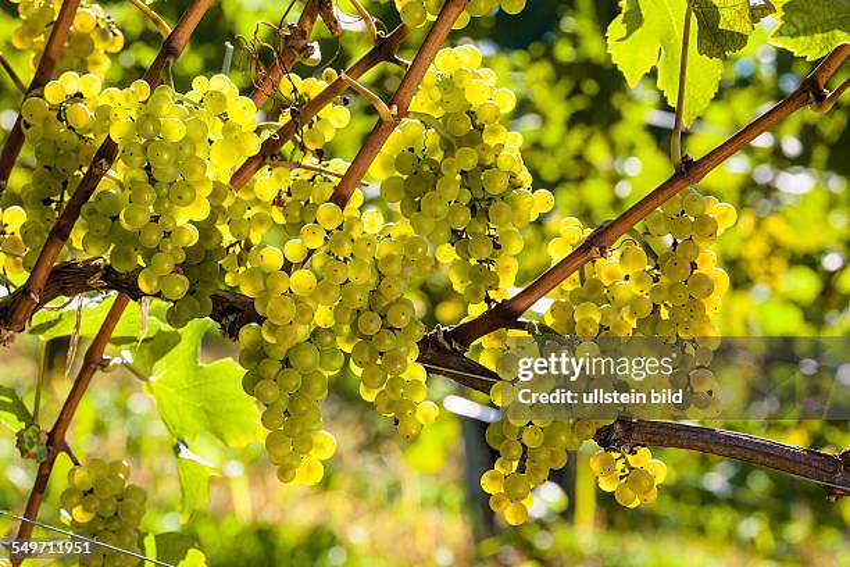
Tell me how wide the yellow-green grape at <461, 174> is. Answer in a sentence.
A grasp on the yellow-green grape at <461, 174> requires a jaw opening of about 3.0 inches.
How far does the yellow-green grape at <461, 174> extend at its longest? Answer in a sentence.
Along its longest axis, the yellow-green grape at <461, 174> measures 6.2 inches.
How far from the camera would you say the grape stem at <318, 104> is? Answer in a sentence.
The depth of the grape stem at <318, 104> is 34.0 inches.
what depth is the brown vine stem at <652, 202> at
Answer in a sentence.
The distance between the camera and the brown vine stem at <652, 202> comes out to 33.2 inches.
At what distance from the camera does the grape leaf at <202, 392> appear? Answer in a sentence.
The distance between the lens and the grape leaf at <202, 392> is 43.3 inches.
